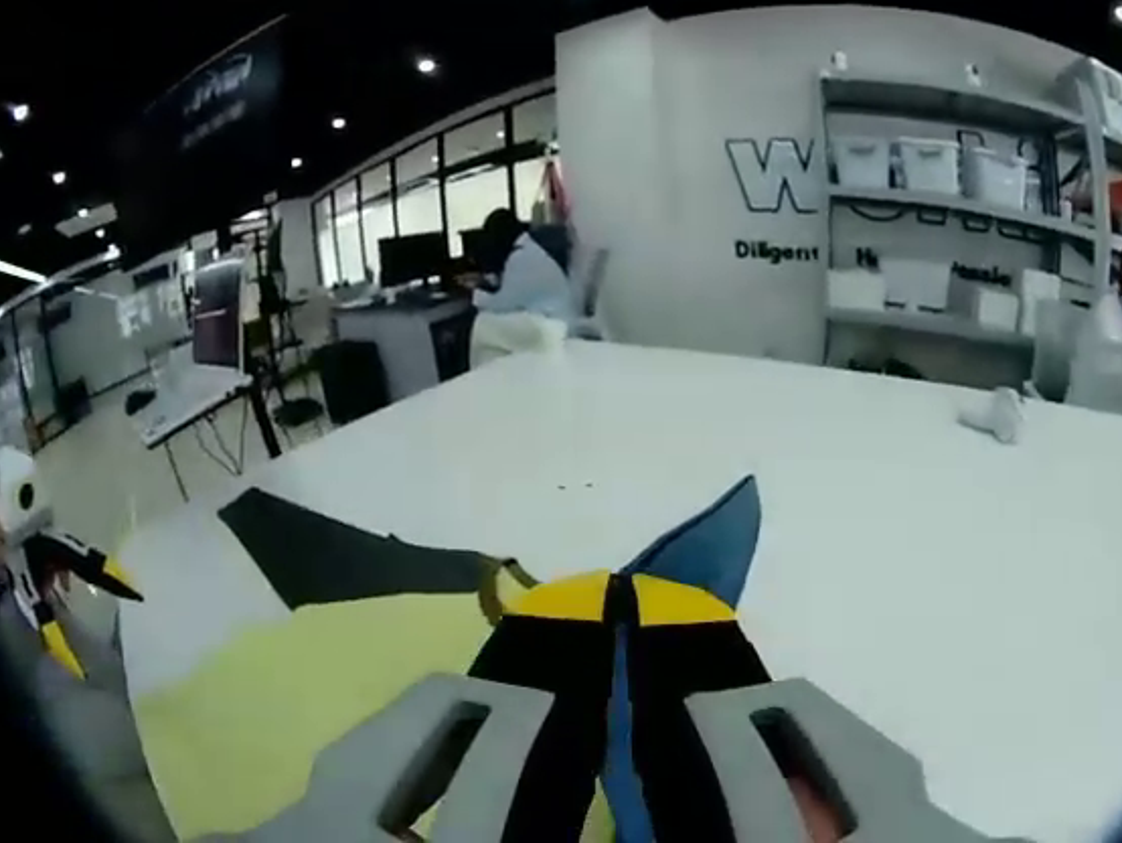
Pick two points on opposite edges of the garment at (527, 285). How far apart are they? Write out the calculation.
True size ≈ 37.1 cm
Opposite edges: (523, 311), (535, 241)
Size in pixels = √((535 - 523)² + (311 - 241)²) = 71 px
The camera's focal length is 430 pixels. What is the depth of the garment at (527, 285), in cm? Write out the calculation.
Depth = focal length × true size / size in pixels = 430 × 37.1 / 71 = 224.7 cm
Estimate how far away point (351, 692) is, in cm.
21.7
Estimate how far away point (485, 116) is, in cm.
355.8
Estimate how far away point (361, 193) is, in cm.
492.2
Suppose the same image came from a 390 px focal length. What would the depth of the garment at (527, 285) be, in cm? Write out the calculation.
Depth = focal length × true size / size in pixels = 390 × 37.1 / 71 = 203.8 cm
